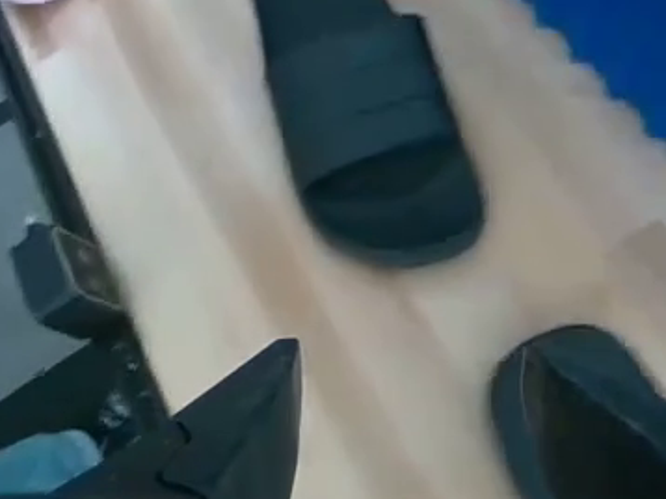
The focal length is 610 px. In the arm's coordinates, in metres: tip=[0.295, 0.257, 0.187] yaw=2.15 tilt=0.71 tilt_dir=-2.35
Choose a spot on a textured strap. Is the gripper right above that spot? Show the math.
Textured strap: at (358, 90)
Where the gripper would land: (465, 432)
Error right in the picture ≈ -0.043 m
Error up in the picture ≈ 0.159 m
Picture right, in the arm's axes = (cos(yaw), sin(yaw)) = (cos(2.15), sin(2.15)) = (-0.547, 0.837)
Picture up, in the arm's axes = (-sin(yaw), cos(yaw)) = (-0.837, -0.547)
Move = error right × picture right + error up × picture up = -0.043 × (-0.547, 0.837) + 0.159 × (-0.837, -0.547) = (-0.110, -0.123) m
Target = tip + move = (0.295, 0.257) + (-0.110, -0.123) = (0.185, 0.134) m
Distance to move = √((-0.110)² + (-0.123)²) = 0.165 m
Lined up (within 0.02 m)? 0.165 ≥ 0.02, so no
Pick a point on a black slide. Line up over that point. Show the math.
Black slide: at (386, 183)
Where the gripper would land: (465, 432)
Error right in the picture ≈ -0.033 m
Error up in the picture ≈ 0.117 m
Picture right, in the arm's axes = (cos(yaw), sin(yaw)) = (cos(2.15), sin(2.15)) = (-0.547, 0.837)
Picture up, in the arm's axes = (-sin(yaw), cos(yaw)) = (-0.837, -0.547)
Move = error right × picture right + error up × picture up = -0.033 × (-0.547, 0.837) + 0.117 × (-0.837, -0.547) = (-0.080, -0.092) m
Target = tip + move = (0.295, 0.257) + (-0.080, -0.092) = (0.215, 0.165) m
Distance to move = √((-0.080)² + (-0.092)²) = 0.122 m
Lined up to begin with (within 0.02 m)? 0.122 ≥ 0.02, so no
